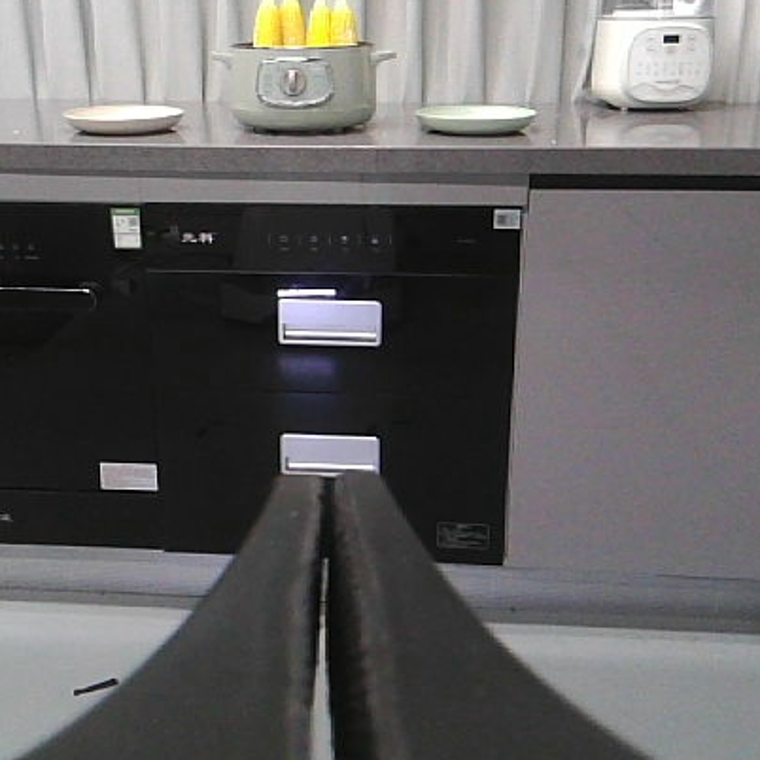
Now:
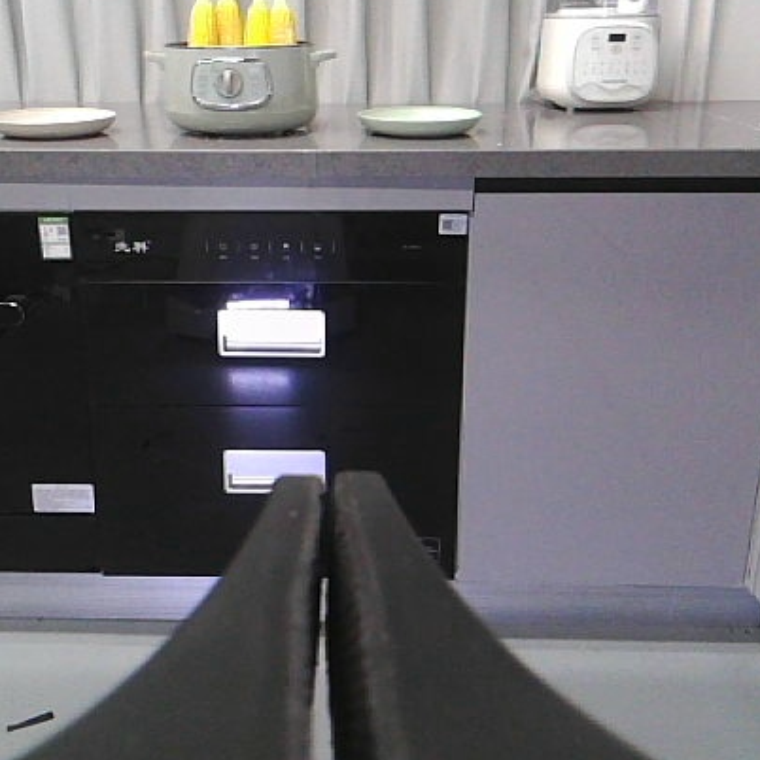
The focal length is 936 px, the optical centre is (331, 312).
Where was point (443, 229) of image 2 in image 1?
[497, 224]
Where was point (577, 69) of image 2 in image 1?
[631, 69]
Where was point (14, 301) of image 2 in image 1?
[87, 288]
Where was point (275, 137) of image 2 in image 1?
[334, 133]
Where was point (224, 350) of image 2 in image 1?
[283, 338]
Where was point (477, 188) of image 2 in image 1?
[531, 184]
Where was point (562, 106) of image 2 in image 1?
[616, 106]
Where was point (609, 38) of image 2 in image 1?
[664, 39]
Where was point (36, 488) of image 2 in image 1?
[103, 467]
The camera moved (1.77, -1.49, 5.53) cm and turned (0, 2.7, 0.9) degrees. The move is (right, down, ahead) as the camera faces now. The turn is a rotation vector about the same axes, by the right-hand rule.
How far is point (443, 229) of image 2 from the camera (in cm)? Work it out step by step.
Match in image 1: (497, 224)
Lens distortion: small
With the camera's turn undone = (497, 224) rotated by (0, -2.7, -0.9) degrees = (450, 222)
Shift in x = 450 - 443 = 7 px, too small to triangulate
Depth ~ 137.2 cm
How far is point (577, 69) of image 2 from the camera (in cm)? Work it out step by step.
Match in image 1: (631, 69)
Lens distortion: small
With the camera's turn undone = (631, 69) rotated by (0, -2.7, -0.9) degrees = (579, 68)
Shift in x = 579 - 577 = 2 px, too small to triangulate
Depth ~ 168.9 cm
